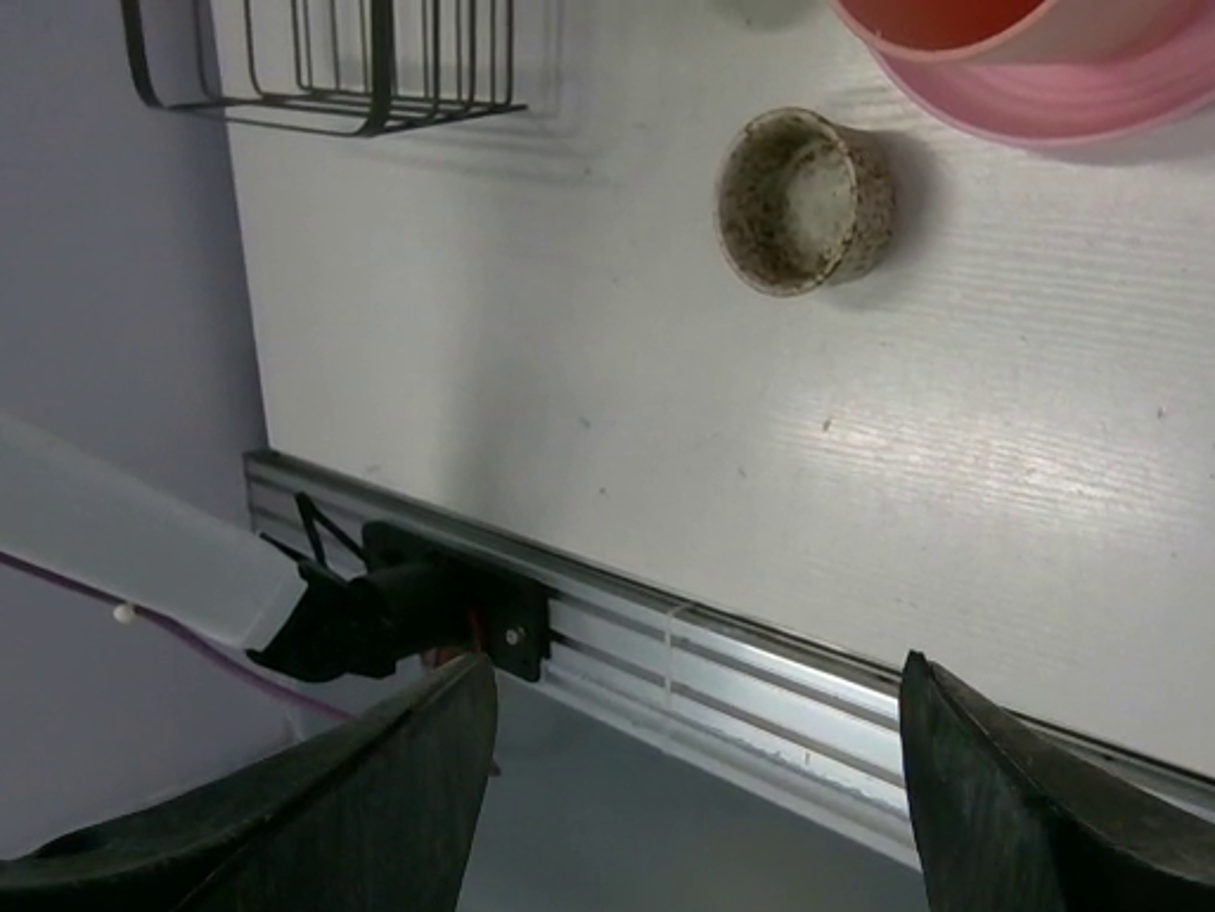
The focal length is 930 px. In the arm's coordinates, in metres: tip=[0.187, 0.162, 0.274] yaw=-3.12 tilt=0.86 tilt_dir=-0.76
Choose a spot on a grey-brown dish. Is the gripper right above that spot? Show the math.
Grey-brown dish: at (806, 183)
Spot straight below the gripper: (1175, 443)
Error right in the image ≈ -0.163 m
Error up in the image ≈ 0.097 m
Image right, in the arm's axes = (cos(yaw), sin(yaw)) = (cos(-3.12), sin(-3.12)) = (-1.000, -0.022)
Image up, in the arm's axes = (-sin(yaw), cos(yaw)) = (0.022, -1.000)
Move = error right × image right + error up × image up = -0.163 × (-1.000, -0.022) + 0.097 × (0.022, -1.000) = (0.165, -0.093) m
New position = tip + move = (0.187, 0.162) + (0.165, -0.093) = (0.352, 0.069) m
Length of the move = √(0.165² + (-0.093)²) = 0.189 m
Lined up (within 0.02 m)? 0.189 ≥ 0.02, so no
